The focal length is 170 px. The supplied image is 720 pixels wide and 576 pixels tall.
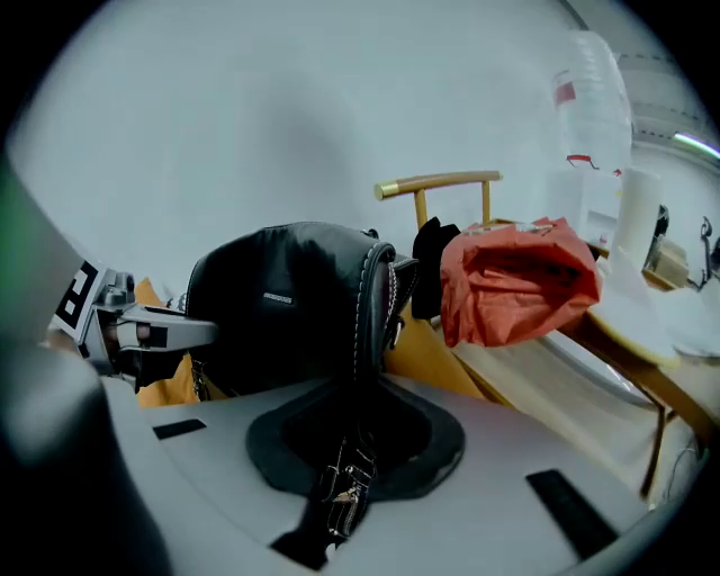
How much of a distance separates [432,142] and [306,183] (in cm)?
32.4

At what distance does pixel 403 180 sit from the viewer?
240 mm

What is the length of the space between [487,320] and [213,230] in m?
0.55

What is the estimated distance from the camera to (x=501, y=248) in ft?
0.42

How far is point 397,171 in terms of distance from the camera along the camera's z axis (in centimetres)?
35.2

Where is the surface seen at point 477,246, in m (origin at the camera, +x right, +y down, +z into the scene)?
(0.112, -0.040, 0.143)

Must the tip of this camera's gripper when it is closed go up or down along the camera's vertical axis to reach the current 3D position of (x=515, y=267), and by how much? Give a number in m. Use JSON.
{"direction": "up", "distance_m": 0.074}

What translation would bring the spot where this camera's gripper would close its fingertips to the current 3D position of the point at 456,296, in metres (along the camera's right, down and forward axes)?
(0.099, -0.045, 0.047)

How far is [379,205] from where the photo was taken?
1.257 feet

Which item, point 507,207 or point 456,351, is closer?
point 456,351

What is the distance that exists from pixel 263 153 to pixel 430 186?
1.146 feet

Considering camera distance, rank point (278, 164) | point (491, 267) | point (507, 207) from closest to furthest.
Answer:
point (491, 267)
point (278, 164)
point (507, 207)

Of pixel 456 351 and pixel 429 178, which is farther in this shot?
pixel 456 351

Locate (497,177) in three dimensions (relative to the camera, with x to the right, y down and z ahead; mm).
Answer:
(343, -280, 314)

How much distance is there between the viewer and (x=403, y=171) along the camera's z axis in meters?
0.35

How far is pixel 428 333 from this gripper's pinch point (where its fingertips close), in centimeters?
19.8

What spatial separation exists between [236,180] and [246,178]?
0.03 m

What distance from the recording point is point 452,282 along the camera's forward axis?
0.525ft

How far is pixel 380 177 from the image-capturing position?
353mm

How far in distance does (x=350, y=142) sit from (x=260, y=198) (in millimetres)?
235

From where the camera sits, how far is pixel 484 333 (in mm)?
156

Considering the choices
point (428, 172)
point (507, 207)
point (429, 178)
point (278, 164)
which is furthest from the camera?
point (507, 207)

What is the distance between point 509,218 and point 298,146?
2.211 feet

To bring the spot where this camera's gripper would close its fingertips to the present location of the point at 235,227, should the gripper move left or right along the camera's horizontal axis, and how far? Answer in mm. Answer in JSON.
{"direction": "left", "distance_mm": 291}

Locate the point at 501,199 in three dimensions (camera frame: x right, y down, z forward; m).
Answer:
(0.453, -0.288, 0.422)

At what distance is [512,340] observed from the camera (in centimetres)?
13.0

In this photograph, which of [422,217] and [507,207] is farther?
[507,207]
